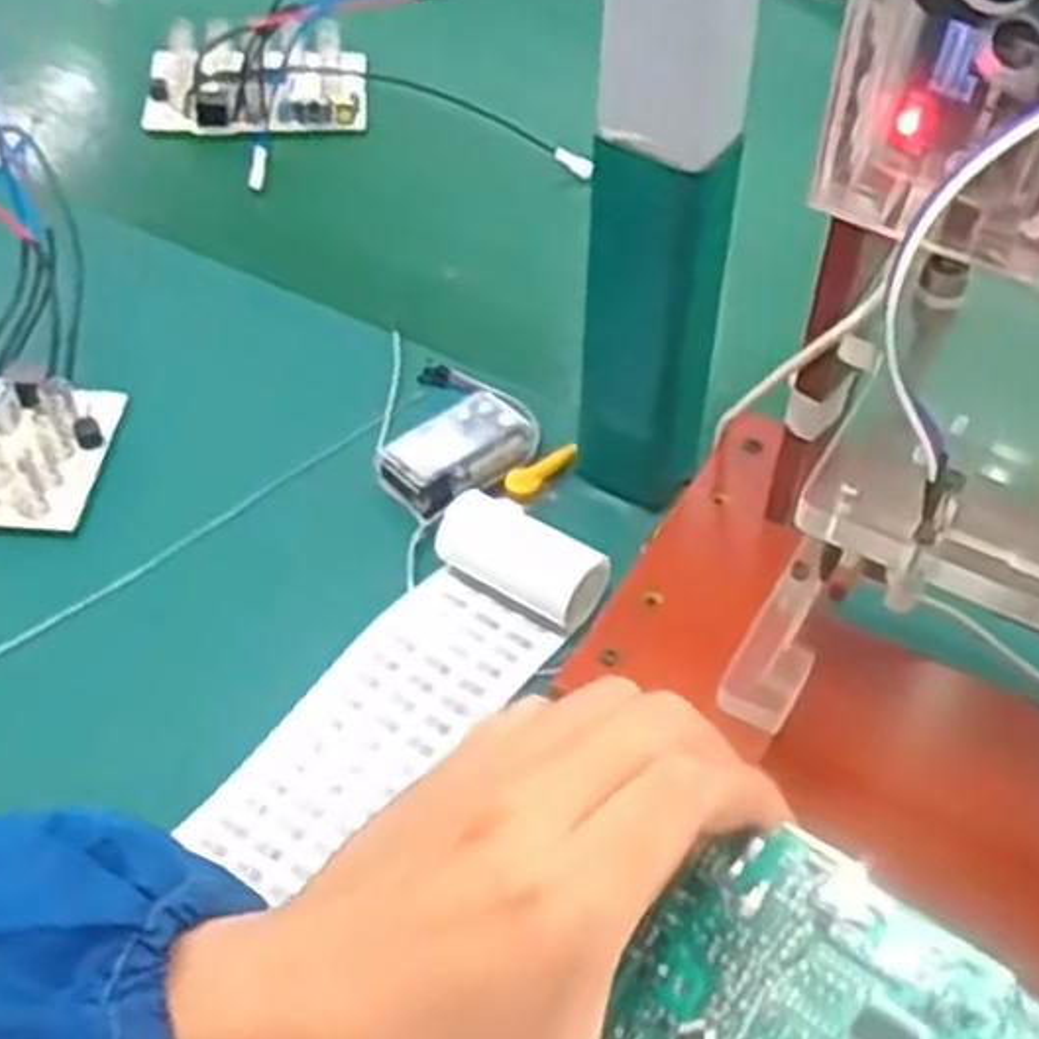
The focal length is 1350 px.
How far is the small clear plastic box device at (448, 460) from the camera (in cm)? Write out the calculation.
Opposite edges: (390, 493), (524, 408)
Actual size ≈ 7.2 cm
Size in the image = √((524 − 390)² + (493 − 408)²) = 159 px
Distance from the camera = focal length × actual size / size in the image = 1350 × 7.2 / 159 = 61.1 cm
